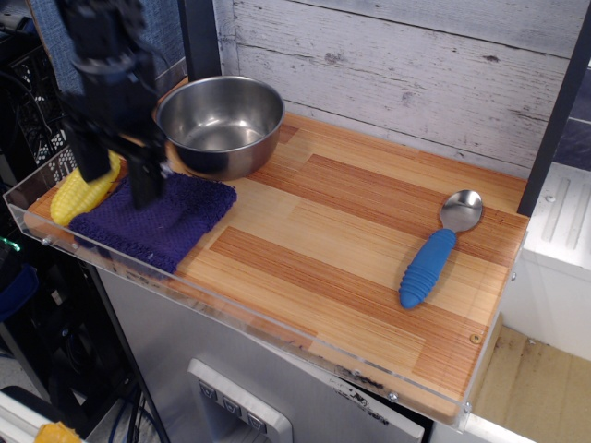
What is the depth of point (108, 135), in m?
0.425
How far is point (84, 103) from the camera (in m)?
0.423
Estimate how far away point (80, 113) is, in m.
0.415
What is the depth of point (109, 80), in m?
0.377
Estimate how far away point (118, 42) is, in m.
0.371
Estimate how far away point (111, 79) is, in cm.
37.9
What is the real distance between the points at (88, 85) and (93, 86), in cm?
0.6
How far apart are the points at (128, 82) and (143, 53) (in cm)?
2.3
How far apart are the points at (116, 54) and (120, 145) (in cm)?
7.1
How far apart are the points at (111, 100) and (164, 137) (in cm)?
4.4
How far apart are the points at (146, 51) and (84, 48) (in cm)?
4.7
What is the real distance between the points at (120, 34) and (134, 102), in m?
0.050
